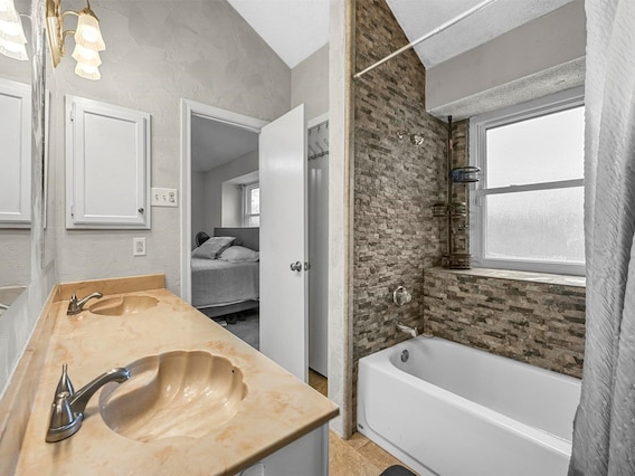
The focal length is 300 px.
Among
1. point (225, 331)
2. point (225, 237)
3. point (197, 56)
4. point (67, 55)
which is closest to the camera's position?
point (225, 331)

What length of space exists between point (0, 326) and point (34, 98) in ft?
1.90

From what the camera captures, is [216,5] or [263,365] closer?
[263,365]

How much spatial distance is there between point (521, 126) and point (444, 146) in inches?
19.2

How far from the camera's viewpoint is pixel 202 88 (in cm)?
202

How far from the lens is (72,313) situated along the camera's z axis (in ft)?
4.16

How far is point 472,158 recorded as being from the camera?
2.20 meters

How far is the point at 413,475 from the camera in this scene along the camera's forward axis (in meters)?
0.60

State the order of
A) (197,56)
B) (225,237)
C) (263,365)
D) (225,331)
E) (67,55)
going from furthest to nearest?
(225,237), (197,56), (67,55), (225,331), (263,365)

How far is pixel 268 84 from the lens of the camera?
93.4 inches

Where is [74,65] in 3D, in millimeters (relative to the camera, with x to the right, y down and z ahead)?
(-1291, -918, 1593)

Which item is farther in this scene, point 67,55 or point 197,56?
point 197,56

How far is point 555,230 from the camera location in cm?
188

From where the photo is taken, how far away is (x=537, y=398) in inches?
61.3

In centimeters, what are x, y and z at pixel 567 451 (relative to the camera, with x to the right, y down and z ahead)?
(83, 71, 100)

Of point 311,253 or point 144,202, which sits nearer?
point 144,202

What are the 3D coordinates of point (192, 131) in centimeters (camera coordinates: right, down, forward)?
(-161, -138, 388)

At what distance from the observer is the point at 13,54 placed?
475mm

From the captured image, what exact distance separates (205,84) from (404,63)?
4.32 ft

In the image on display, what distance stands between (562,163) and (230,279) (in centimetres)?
324

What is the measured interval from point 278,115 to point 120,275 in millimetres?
1635

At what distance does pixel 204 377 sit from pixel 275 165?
5.38 feet

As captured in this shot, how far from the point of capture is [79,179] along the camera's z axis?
159 centimetres
